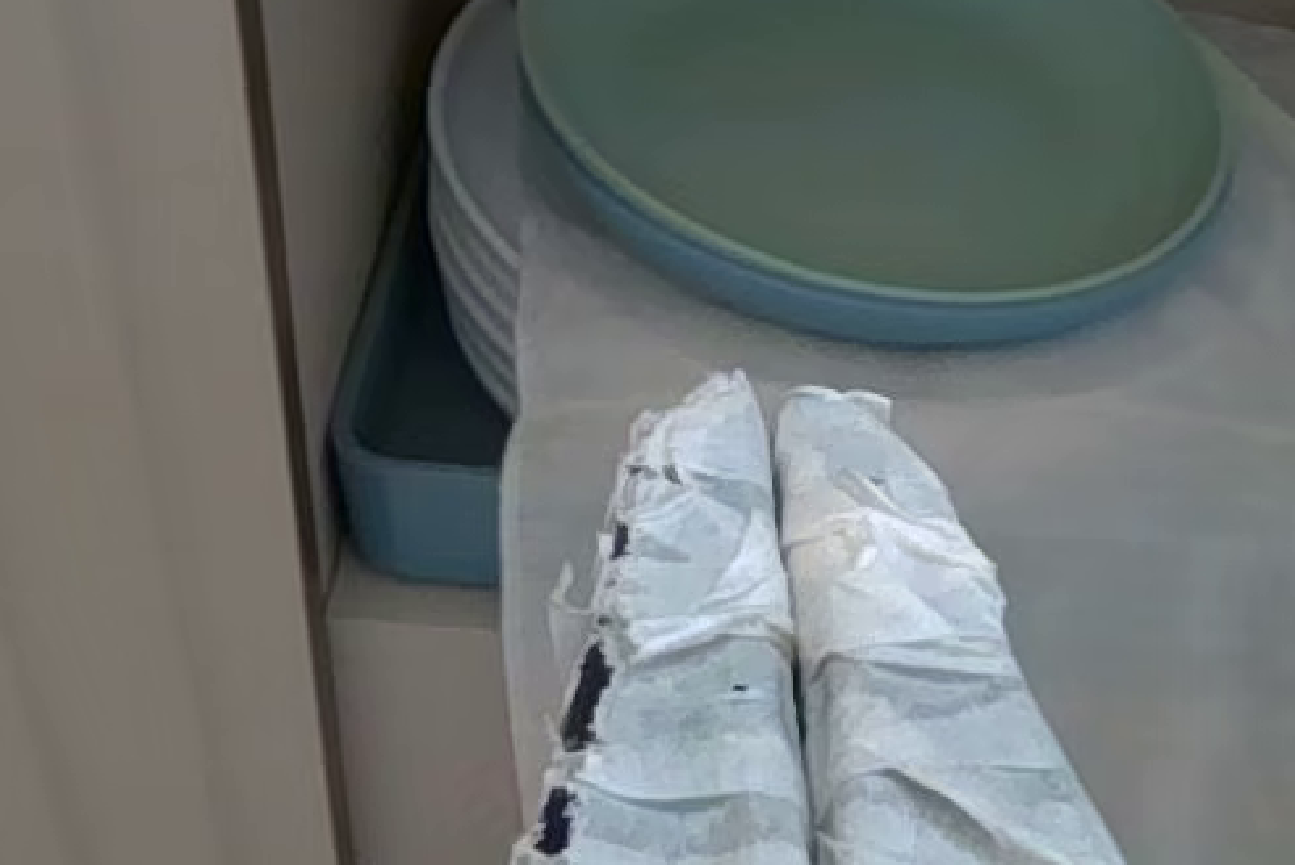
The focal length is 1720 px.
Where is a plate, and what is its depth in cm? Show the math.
Pixel: (873, 98)
Edges: (518, 22), (1217, 183)
Size in pixels = sqrt((1217 - 518)^2 + (183 - 22)^2) = 717 px
Actual size: about 18.4 cm
Distance from the camera = focal length * actual size / size in pixels = 1720 * 18.4 / 717 = 44.1 cm
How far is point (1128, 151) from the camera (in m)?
0.459
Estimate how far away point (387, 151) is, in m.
0.431
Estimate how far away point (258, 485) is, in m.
0.346
